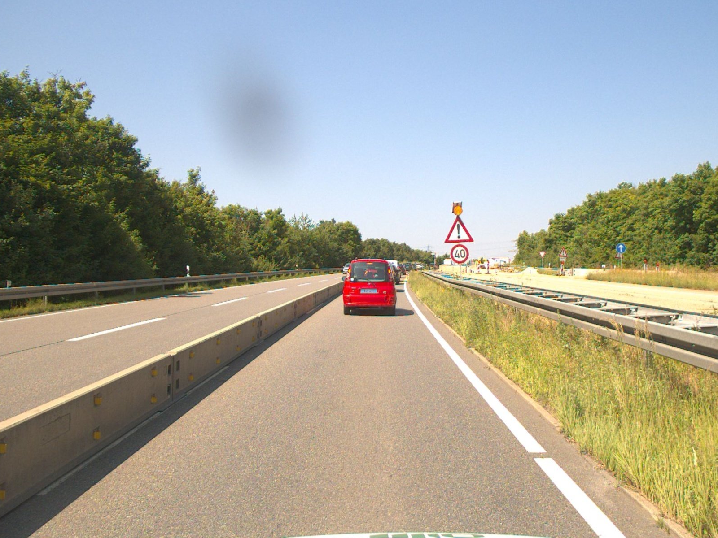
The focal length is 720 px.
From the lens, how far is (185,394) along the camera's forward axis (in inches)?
336

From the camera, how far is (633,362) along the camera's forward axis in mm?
8010

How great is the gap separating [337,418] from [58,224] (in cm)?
2418

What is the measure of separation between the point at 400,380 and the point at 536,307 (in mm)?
3836

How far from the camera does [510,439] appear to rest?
652 centimetres

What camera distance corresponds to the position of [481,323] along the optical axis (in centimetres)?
1394

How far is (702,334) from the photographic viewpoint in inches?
273

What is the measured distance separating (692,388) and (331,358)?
21.1 feet

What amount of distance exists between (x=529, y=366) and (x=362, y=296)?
41.5 ft

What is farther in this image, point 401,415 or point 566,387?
point 401,415

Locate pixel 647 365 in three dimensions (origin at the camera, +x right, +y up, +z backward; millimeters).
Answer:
(3139, -998, -7777)

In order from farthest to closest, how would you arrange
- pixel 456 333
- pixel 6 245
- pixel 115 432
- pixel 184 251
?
pixel 184 251
pixel 6 245
pixel 456 333
pixel 115 432

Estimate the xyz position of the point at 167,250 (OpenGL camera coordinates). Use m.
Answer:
(-11.39, 1.05, -43.62)

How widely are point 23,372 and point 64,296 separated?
17679 millimetres

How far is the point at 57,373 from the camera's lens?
10.2 meters

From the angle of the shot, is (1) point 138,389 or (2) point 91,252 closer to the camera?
(1) point 138,389

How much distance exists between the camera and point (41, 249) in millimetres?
25474

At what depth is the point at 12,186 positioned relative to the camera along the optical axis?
24371 mm

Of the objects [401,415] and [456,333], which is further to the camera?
[456,333]

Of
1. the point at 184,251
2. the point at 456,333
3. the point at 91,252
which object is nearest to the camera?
the point at 456,333

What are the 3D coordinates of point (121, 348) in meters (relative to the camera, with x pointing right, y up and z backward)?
(-4.30, -1.37, -13.32)

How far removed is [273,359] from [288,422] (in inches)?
183

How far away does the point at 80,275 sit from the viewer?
93.1 feet
